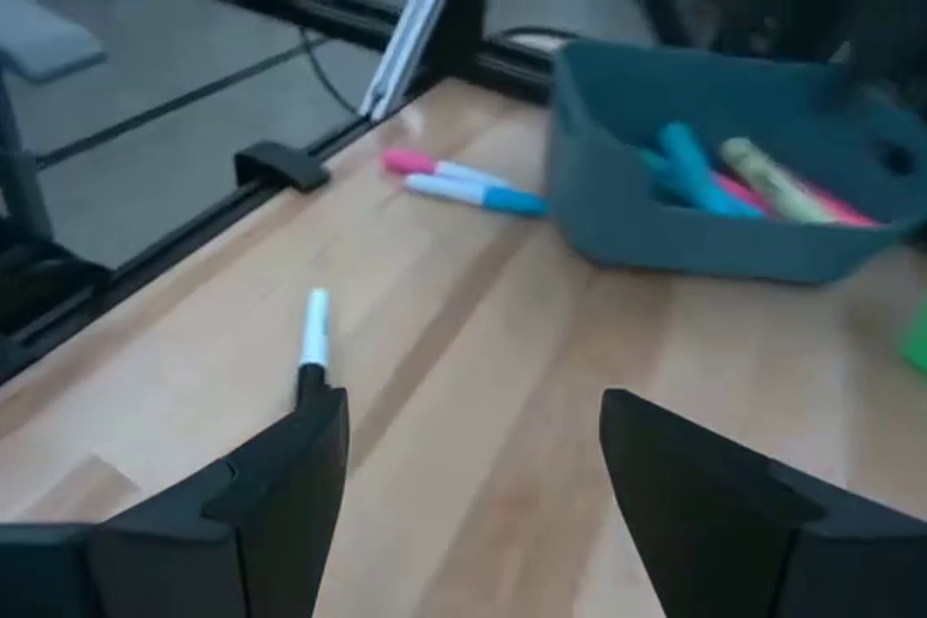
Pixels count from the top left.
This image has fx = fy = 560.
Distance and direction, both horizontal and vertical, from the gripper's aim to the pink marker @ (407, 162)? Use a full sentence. Lining up the fingers on the pink marker @ (407, 162) means moving them 21 millimeters left and 20 millimeters up.
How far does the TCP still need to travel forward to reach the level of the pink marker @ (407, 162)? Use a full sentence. Only counting the approach direction, the pink marker @ (407, 162) is forward of the fingertip plane by 272 millimeters.
